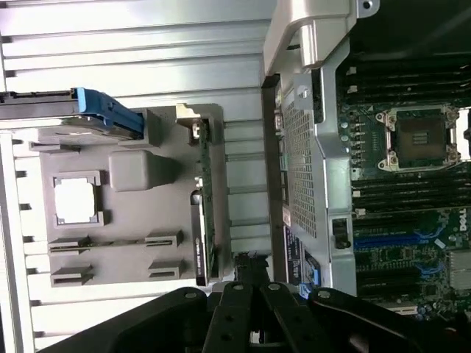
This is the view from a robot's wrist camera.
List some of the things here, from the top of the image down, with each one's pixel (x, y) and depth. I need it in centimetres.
1. hard drive: [79, 116]; 19.3 cm
2. computer motherboard: [403, 125]; 33.2 cm

